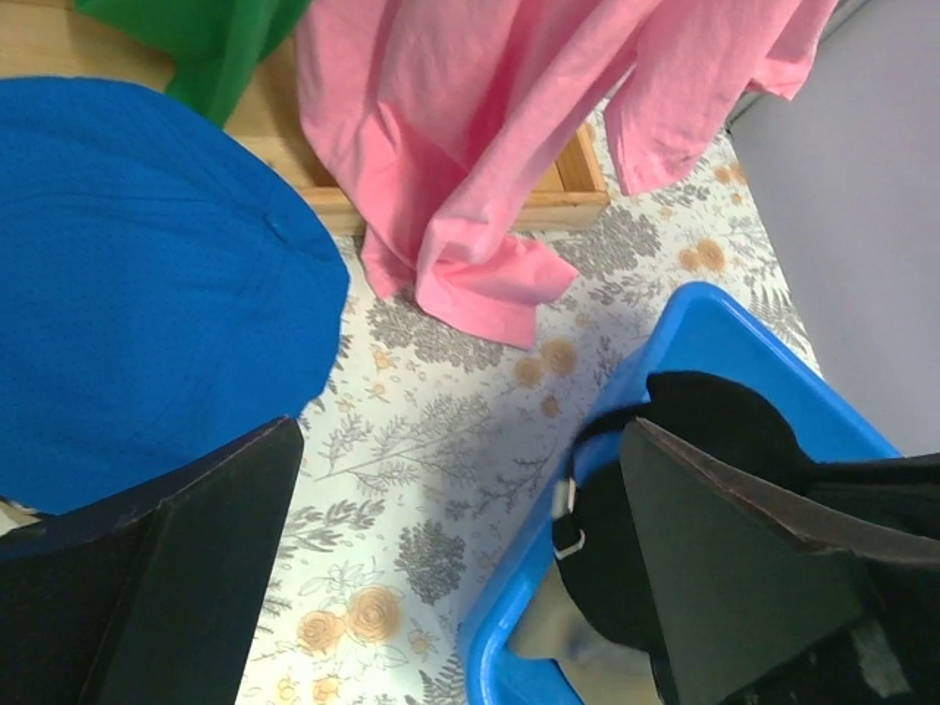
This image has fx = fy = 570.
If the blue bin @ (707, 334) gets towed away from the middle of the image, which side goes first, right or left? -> Right
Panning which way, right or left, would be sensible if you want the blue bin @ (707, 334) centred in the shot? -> Right
